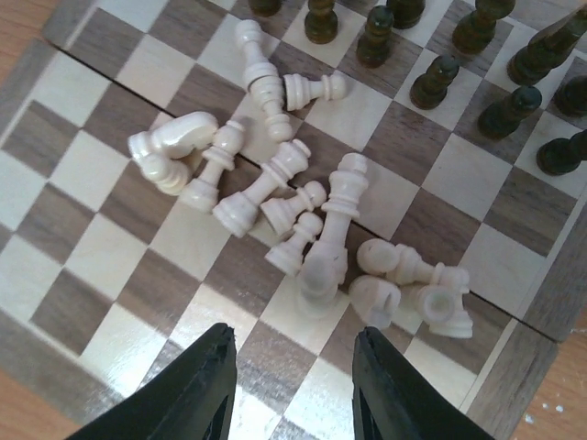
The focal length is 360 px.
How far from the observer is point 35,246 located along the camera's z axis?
170 millimetres

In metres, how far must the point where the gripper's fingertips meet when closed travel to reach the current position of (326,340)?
0.066

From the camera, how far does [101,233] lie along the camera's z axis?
0.553 feet

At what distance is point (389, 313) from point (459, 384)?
0.172ft

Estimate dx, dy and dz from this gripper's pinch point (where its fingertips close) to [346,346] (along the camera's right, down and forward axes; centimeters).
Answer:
(2.2, 2.3, 6.0)

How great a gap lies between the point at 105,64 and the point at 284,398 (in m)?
0.181

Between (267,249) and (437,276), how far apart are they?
72 mm

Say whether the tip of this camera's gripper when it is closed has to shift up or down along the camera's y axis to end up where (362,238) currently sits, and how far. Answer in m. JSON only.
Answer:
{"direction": "up", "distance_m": 0.024}

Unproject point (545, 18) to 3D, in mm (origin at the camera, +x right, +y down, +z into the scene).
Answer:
(118, -93, 166)

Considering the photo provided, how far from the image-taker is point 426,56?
16.7 cm

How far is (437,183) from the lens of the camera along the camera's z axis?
16.0 centimetres

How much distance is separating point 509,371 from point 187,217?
0.155 m

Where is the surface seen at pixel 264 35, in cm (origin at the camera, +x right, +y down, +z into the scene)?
(-1.4, -8.9, 17.3)

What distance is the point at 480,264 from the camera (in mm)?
155

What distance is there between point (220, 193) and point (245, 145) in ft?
0.083

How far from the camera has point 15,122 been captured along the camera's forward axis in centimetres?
17.7

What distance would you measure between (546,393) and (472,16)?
0.179 m

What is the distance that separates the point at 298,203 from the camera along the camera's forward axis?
15.3 centimetres

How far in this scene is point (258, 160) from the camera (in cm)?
16.6

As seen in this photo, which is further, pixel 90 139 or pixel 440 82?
pixel 90 139

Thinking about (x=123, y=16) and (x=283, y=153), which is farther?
(x=123, y=16)

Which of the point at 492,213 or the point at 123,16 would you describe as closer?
the point at 492,213

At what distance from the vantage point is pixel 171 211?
0.167 m

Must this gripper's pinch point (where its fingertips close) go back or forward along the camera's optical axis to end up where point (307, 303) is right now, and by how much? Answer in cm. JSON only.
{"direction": "forward", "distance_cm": 5.8}

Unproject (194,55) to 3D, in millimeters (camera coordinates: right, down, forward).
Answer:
(-48, -80, 174)
